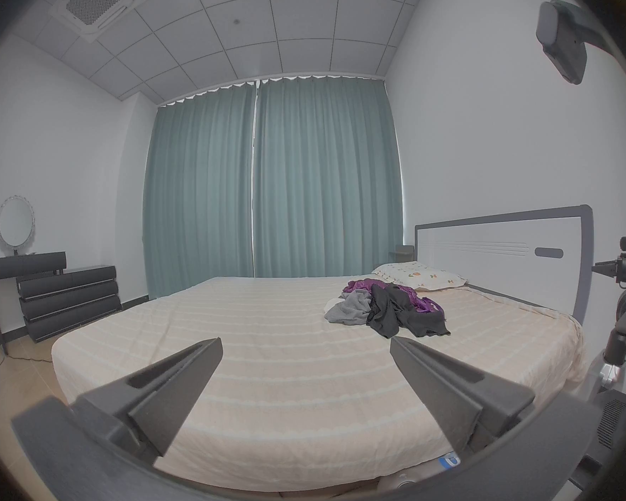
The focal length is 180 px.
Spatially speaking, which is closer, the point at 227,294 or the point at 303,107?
the point at 227,294

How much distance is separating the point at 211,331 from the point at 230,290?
2.013 feet

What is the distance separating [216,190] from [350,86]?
7.006 feet

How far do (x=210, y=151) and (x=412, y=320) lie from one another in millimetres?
2516

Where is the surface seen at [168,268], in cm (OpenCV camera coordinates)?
(-185.7, 22.9, 196.1)

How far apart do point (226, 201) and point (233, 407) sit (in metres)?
2.012

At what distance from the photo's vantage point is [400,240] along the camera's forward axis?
6.599 feet

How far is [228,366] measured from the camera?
16.25 inches

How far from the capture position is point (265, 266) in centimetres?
195.2

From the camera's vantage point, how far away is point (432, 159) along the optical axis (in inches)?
52.07

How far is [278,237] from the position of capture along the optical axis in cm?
193.9

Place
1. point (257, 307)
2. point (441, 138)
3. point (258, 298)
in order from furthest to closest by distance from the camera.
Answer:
1. point (441, 138)
2. point (258, 298)
3. point (257, 307)

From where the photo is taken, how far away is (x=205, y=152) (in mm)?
1872

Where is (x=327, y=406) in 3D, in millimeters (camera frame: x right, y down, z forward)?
(32, 316, 303)

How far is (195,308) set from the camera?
2.629ft

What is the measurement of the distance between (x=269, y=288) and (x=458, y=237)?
137.5cm

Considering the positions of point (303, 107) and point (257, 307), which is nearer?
point (257, 307)

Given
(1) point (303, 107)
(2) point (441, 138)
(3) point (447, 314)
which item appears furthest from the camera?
(1) point (303, 107)

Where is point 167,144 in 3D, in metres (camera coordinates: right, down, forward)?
(-1.976, -1.460, 1.858)

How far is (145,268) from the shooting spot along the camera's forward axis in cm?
194.9

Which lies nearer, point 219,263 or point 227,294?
point 227,294

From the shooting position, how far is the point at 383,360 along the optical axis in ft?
1.445

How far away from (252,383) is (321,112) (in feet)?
8.148
